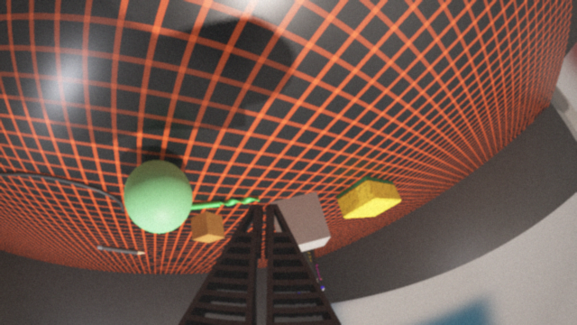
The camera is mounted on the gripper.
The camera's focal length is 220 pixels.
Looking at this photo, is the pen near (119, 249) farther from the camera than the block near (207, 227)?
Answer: Yep
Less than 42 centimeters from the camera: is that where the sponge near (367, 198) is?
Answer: Yep
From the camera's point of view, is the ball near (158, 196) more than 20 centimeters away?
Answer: Nope
